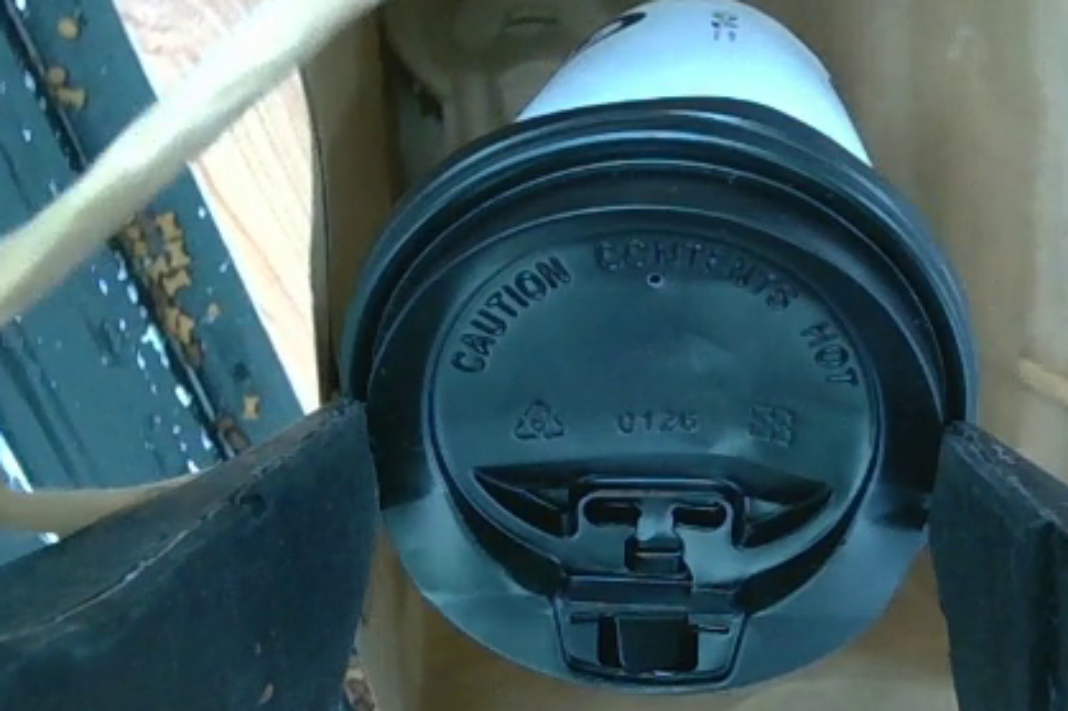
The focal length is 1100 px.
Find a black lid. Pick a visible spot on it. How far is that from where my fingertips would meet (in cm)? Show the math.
Where the fingertips would meet: pixel (651, 432), depth ~ 14.9 cm
Black lid: pixel (656, 350), depth ~ 13.6 cm
Ahead = object depth - fingertip depth = 13.6 - 14.9 = -1.3 cm
Right of the fingertips ~ 0.1 cm
Down from the fingertips ~ -1.2 cm
Total distance = sqrt(ahead**2 + right**2 + down**2) = sqrt((-1.3)**2 + 0.1**2 + (-1.2)**2) = 1.8 cm
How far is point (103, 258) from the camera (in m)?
0.384
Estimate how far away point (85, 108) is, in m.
0.389
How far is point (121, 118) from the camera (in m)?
0.390
